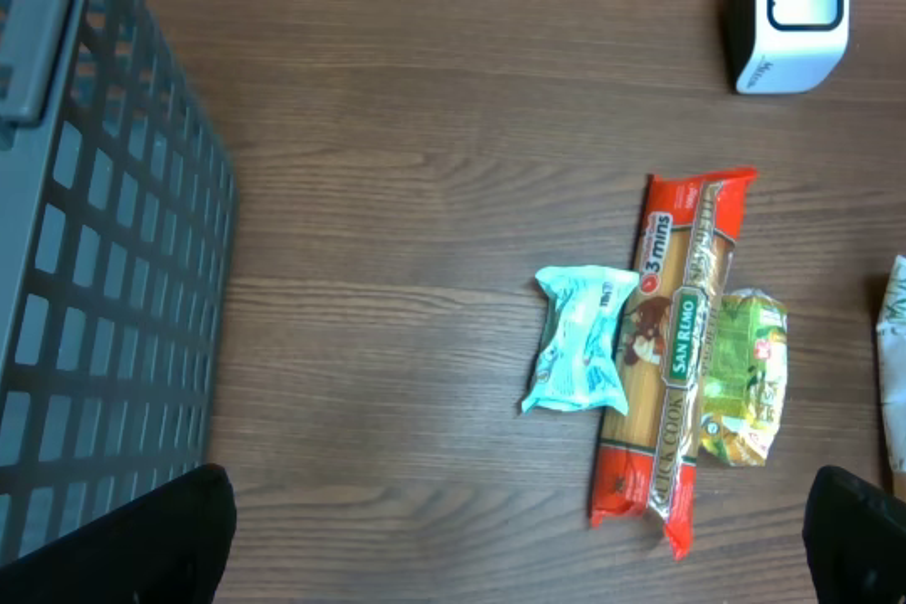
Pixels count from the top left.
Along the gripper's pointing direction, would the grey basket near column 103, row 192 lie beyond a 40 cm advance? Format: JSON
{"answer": false}
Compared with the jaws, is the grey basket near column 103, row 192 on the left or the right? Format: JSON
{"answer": "left"}
